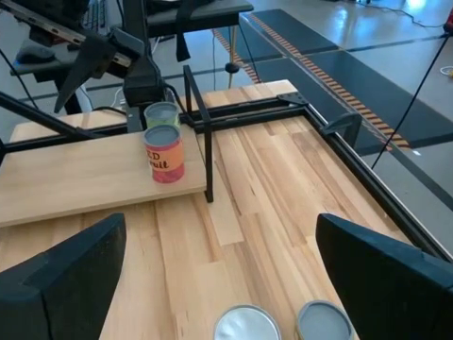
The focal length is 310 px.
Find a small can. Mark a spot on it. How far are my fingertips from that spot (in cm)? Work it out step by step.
Where the fingertips would meet: at (225, 225), depth ≈ 10.9 cm
Small can: at (162, 136), depth ≈ 52.2 cm
Ahead = object depth - fingertip depth = 52.2 - 10.9 = 41.3 cm
Right of the fingertips ≈ -6.7 cm
Down from the fingertips ≈ -8.1 cm
Distance = √(ahead² + right² + down²) = √(41.3² + (-6.7)² + (-8.1)²) = 42.6 cm
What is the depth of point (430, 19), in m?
3.609
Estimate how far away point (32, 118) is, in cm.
61.2
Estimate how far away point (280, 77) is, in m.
2.770
